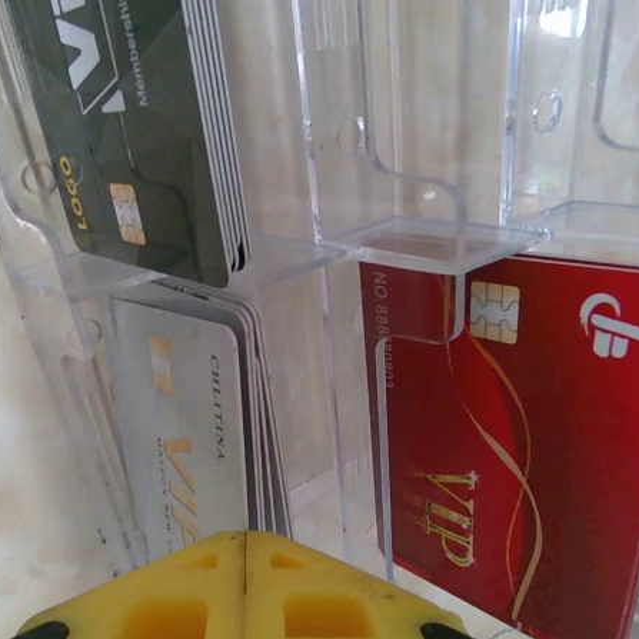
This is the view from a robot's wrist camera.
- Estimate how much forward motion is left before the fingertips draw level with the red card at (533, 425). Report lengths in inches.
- 0.6in forward.
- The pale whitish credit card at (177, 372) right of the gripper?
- nope
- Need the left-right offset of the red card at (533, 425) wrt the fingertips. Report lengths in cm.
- Roughly 5.2cm right.
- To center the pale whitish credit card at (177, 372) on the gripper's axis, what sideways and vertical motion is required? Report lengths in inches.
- It's 0.5in left and 1.0in up in the gripper's frame.
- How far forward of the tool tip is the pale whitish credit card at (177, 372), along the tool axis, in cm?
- Roughly 1.9cm.
